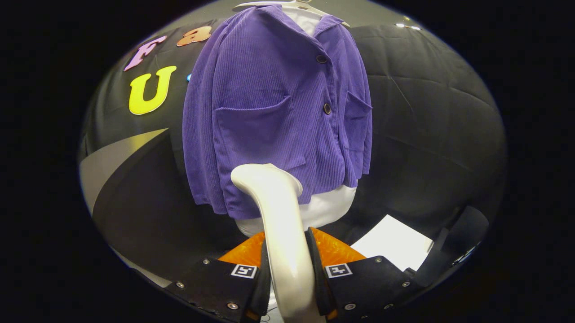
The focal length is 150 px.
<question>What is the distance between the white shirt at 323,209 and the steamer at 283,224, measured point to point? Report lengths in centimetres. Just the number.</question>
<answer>23.0</answer>
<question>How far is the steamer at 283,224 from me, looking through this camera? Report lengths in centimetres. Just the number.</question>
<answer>11.2</answer>
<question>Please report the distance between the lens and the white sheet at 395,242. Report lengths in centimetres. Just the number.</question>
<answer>39.9</answer>
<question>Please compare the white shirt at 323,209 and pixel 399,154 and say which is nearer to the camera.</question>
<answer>white shirt at 323,209</answer>
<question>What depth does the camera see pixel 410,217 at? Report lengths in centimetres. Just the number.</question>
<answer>53.2</answer>
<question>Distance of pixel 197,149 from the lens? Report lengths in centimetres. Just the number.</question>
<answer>21.9</answer>
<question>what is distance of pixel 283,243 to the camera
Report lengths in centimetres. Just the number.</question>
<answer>9.9</answer>
